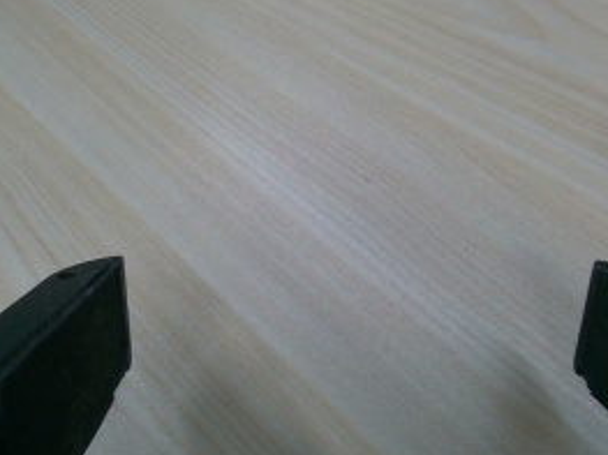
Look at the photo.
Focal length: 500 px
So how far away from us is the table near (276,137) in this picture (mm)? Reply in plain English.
Measured from the camera, the table near (276,137) is 148 mm away.

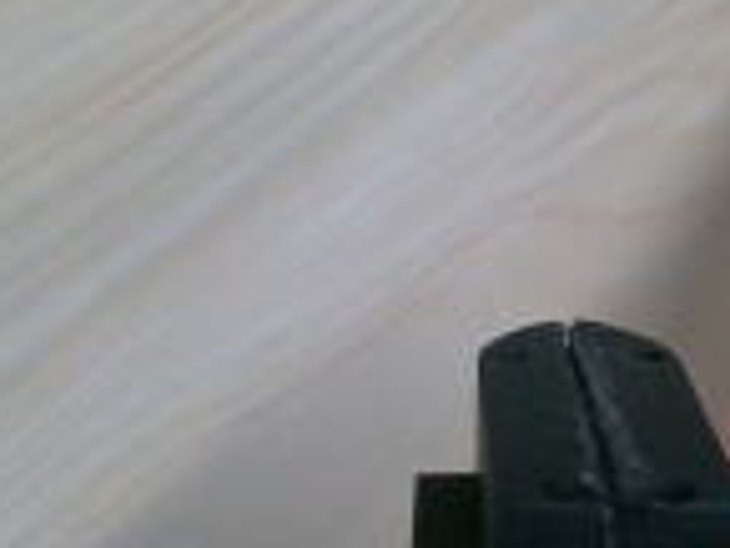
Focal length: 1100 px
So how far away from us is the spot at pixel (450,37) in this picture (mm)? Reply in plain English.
Measured from the camera, the spot at pixel (450,37) is 195 mm away.

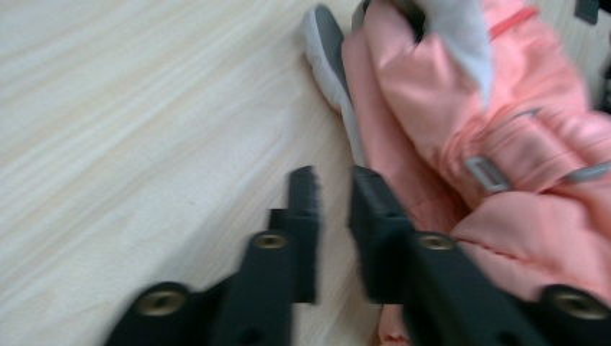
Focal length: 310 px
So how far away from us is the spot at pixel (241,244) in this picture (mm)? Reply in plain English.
Measured from the camera, the spot at pixel (241,244) is 149 mm away.

